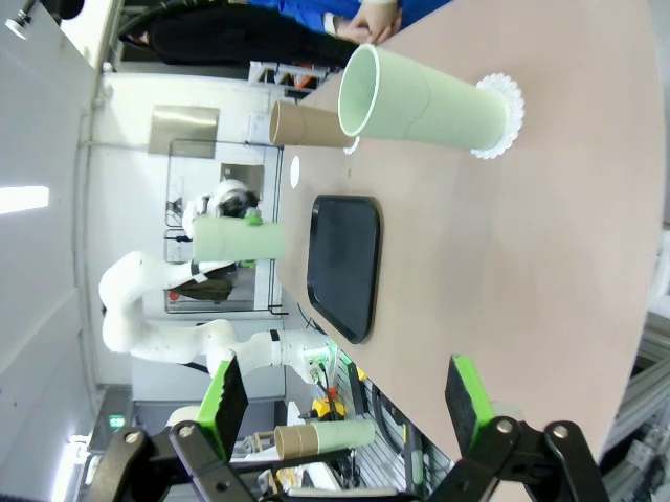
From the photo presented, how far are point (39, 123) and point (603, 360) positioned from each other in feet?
11.612

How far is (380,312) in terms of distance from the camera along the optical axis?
0.610 meters

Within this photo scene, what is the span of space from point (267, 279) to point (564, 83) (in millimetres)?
4488

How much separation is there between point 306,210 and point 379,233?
16.56 inches

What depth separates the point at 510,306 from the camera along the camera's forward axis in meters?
0.355

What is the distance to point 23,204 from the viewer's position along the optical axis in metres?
2.202

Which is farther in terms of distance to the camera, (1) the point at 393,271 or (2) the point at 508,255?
(1) the point at 393,271

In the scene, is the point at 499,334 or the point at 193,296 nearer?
the point at 499,334

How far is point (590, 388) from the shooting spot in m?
0.257

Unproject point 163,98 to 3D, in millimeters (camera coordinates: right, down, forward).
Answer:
(-2020, -1905, 3859)

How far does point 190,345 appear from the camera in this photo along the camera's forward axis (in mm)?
1052

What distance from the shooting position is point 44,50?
6.581ft

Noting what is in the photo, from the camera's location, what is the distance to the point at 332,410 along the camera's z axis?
1080 mm

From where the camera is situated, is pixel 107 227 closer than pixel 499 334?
No

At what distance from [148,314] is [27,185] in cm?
224.3

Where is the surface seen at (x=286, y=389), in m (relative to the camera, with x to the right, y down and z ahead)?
(-0.677, 1.730, 4.918)

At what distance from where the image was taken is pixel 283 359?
3.781ft
